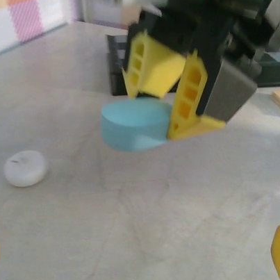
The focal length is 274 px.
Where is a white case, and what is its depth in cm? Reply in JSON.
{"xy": [26, 167], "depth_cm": 30.6}
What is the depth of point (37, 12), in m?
0.692
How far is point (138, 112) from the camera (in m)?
0.193
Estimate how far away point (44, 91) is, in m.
0.476
